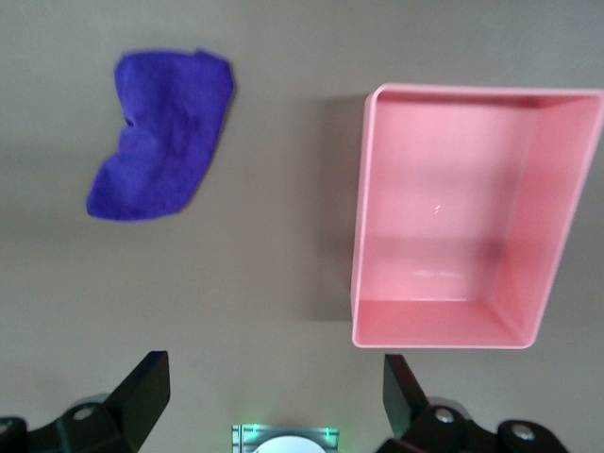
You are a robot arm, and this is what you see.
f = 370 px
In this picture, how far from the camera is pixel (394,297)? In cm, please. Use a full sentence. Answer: Pixel (394,297) sits 56.0 cm from the camera.
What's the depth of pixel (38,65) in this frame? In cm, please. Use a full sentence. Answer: Pixel (38,65) sits 44.4 cm from the camera.
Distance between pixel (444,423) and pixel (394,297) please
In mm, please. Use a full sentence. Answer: As the crow flies, pixel (444,423) to pixel (394,297) is 473 mm.
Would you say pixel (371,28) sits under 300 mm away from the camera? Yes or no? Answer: no
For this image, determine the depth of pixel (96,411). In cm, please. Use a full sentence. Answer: The distance from the camera to pixel (96,411) is 10.8 cm.
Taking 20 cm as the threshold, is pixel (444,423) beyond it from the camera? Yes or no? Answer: no
